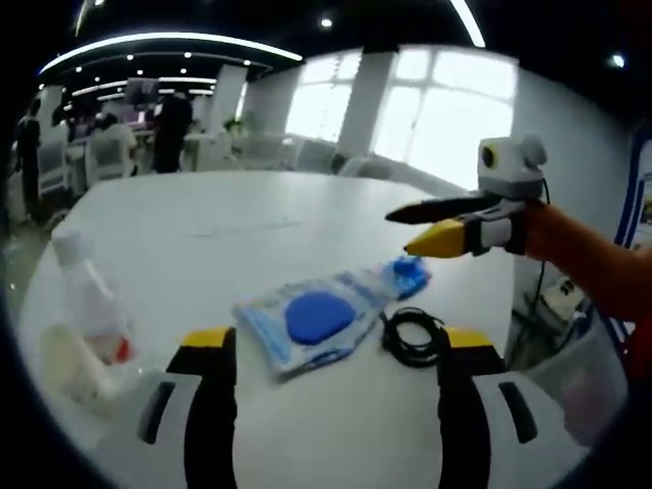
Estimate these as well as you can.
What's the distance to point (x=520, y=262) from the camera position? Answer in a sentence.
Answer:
The depth is 5.2 feet.
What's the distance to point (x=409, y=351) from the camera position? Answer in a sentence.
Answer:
The depth is 0.8 feet.
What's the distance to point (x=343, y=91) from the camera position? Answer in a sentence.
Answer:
The depth is 9.8 feet.
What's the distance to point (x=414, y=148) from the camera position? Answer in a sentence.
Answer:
The depth is 7.9 feet.
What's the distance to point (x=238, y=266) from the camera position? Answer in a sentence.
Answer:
The depth is 1.2 feet.
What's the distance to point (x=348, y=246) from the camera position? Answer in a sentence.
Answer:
The depth is 1.7 feet.
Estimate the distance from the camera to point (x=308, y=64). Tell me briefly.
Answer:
Looks like 11.4 feet.
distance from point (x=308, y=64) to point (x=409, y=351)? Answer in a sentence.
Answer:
That's roughly 16.7 feet.
